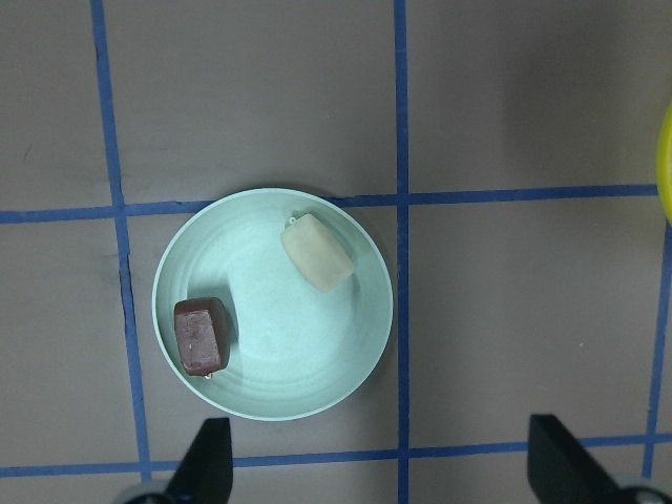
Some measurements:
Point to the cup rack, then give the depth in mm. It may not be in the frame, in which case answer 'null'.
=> null
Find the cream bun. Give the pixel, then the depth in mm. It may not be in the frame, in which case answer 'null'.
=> (316, 252), 390 mm
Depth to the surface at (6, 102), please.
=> 393 mm
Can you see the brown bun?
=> yes
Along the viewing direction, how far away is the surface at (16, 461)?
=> 447 mm
